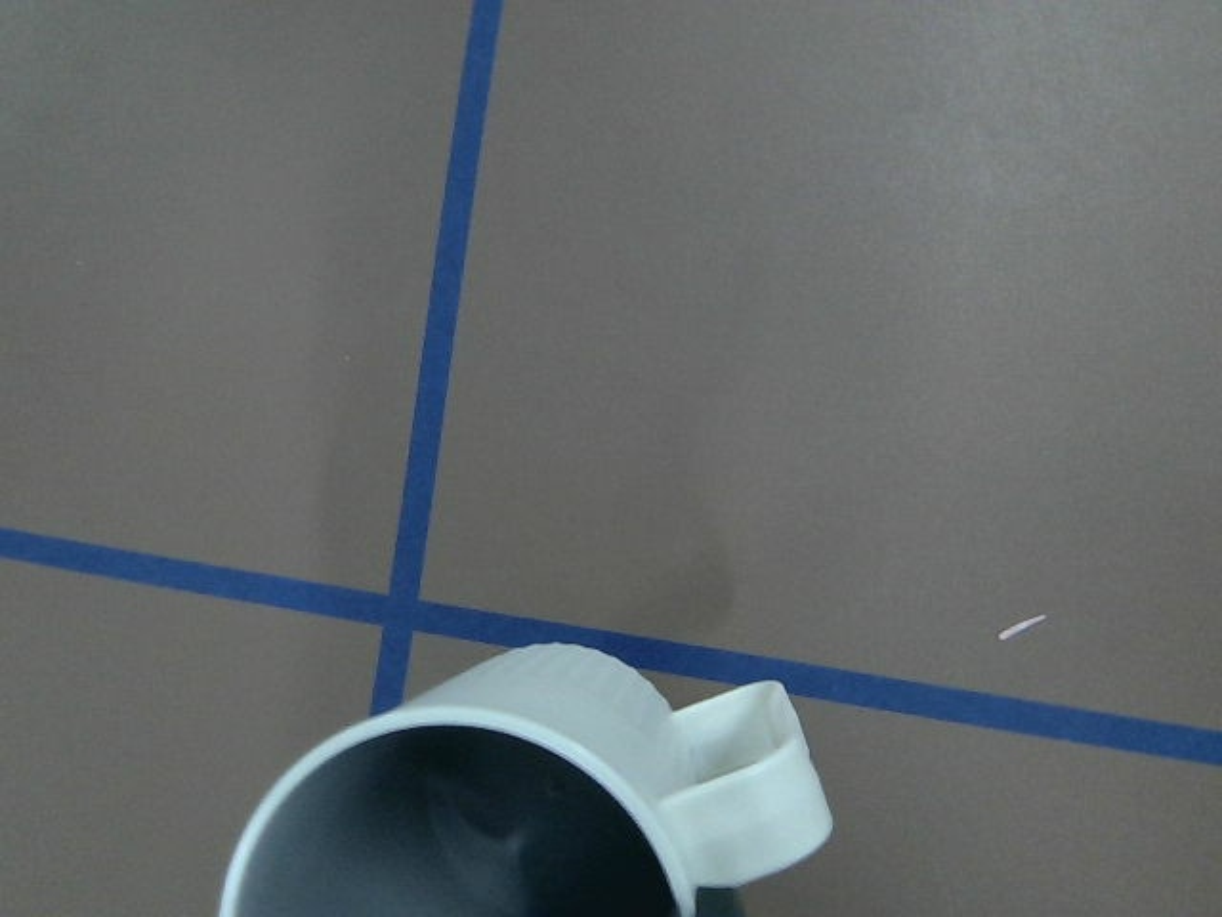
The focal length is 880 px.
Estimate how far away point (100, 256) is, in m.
0.29
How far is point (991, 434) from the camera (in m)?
0.27
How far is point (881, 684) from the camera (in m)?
0.27
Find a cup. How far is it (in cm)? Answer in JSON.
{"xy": [690, 793], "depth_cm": 15.9}
